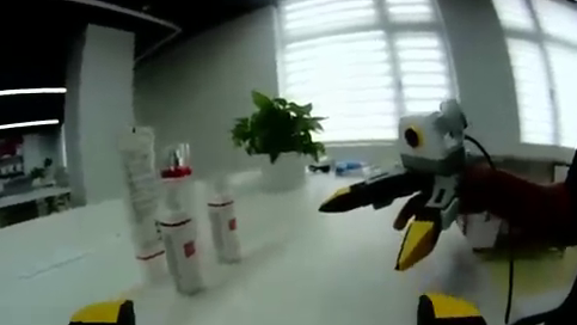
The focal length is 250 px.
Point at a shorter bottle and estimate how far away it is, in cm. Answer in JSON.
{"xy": [221, 209], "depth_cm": 31.2}
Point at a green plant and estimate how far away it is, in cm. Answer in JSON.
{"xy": [280, 128], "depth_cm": 92.4}
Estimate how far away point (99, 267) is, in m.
0.303
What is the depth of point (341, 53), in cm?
215.9
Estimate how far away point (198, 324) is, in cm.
19.7
